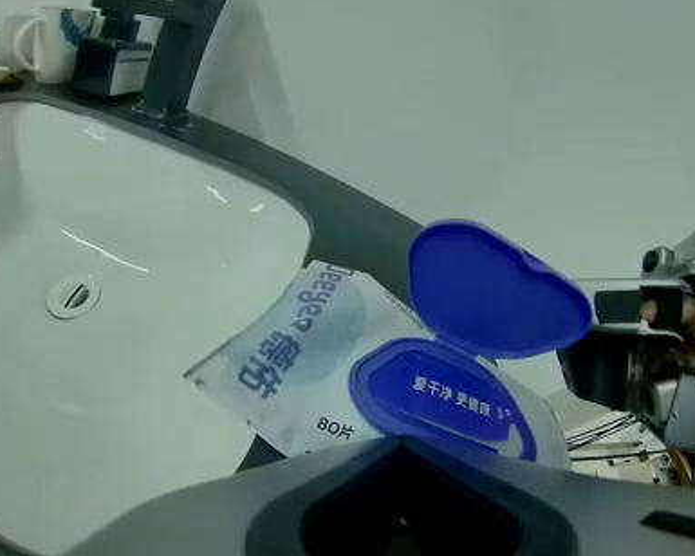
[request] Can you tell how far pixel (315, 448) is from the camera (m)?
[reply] It's roughly 0.10 metres from the lens.
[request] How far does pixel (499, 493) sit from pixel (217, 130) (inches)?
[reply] That's roughly 16 inches.
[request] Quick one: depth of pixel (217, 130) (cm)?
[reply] 31 centimetres from the camera.
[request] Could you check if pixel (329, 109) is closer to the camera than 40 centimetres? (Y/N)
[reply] Y
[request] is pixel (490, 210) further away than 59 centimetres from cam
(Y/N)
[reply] N
